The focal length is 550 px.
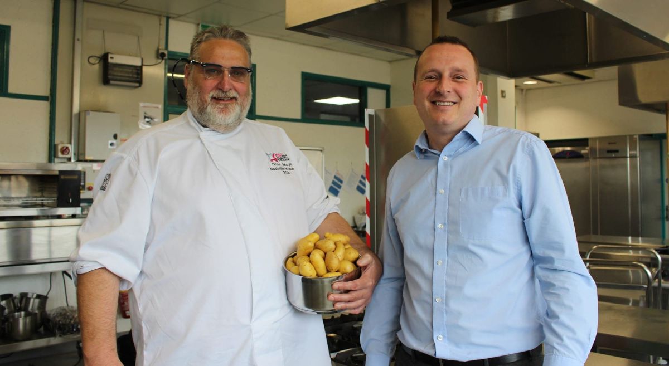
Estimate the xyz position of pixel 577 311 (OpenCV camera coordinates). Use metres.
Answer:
(0.60, 0.32, 1.37)

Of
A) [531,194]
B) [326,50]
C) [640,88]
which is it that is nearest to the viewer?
[531,194]

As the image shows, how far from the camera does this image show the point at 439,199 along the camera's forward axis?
5.12 feet

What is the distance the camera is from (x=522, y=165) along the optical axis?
1457mm

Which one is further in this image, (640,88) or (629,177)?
(629,177)

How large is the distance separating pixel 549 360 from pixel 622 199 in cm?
725

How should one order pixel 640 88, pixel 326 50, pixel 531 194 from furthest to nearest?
pixel 326 50, pixel 640 88, pixel 531 194

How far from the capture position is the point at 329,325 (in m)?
2.90

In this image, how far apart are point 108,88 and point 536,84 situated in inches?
244

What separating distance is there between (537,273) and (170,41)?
5.09m

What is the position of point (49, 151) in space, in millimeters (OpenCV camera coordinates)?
(-2600, -290, 5023)

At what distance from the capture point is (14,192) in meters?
4.34

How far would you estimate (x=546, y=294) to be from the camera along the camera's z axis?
56.0 inches

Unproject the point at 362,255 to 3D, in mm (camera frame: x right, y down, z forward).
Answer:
(88, 227, 1714)

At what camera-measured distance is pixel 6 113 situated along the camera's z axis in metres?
4.80

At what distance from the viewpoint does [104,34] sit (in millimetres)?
5219

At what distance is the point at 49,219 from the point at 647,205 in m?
7.40

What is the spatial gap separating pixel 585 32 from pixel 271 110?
4338 millimetres

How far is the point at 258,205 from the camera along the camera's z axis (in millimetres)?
1671

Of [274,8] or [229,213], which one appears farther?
[274,8]

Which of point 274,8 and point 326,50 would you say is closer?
point 274,8

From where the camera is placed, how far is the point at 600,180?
7.92 meters

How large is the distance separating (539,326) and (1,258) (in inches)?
144
